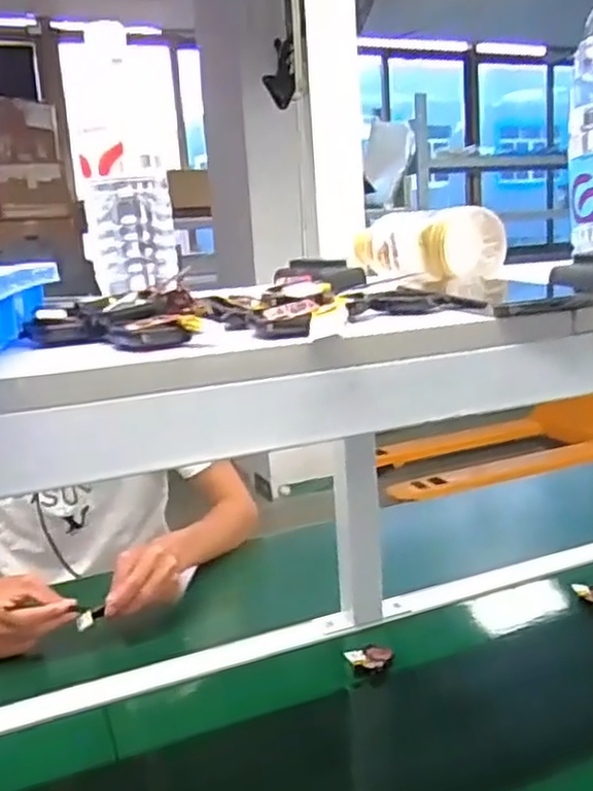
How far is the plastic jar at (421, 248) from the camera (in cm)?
73.8
